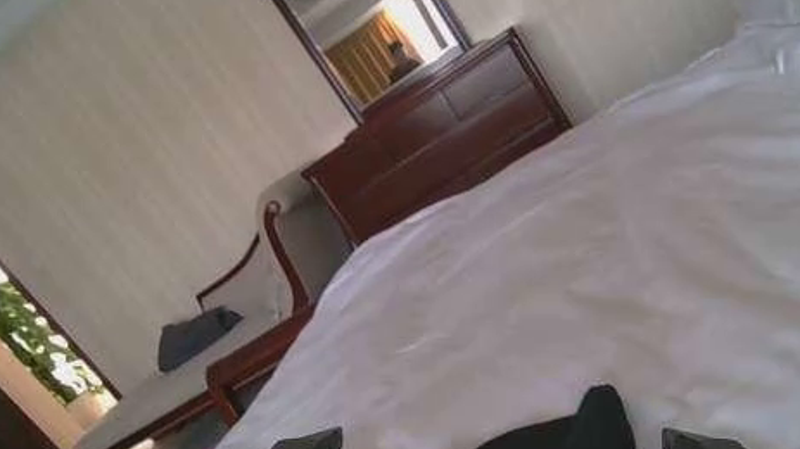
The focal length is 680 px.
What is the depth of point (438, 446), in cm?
56.5
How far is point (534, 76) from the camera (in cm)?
285.2
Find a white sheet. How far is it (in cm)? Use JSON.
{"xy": [780, 247], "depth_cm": 52.0}
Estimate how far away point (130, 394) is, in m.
3.923
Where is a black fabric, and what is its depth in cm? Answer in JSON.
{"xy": [185, 341], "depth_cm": 364.0}
